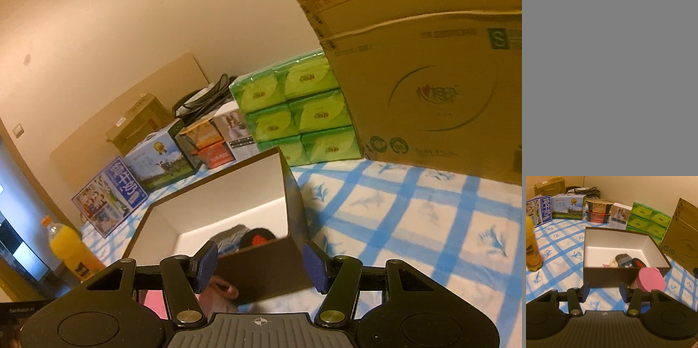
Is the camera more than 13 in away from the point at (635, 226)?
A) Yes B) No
A) Yes
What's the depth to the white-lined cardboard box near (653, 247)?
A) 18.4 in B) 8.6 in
A) 18.4 in
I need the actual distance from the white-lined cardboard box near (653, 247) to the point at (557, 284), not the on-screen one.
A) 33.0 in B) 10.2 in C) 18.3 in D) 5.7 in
C) 18.3 in
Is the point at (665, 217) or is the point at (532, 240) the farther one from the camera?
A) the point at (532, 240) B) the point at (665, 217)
B) the point at (665, 217)
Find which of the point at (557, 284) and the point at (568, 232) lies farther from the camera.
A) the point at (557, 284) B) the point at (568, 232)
B) the point at (568, 232)
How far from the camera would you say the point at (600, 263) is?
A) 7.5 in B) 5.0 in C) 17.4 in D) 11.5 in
C) 17.4 in
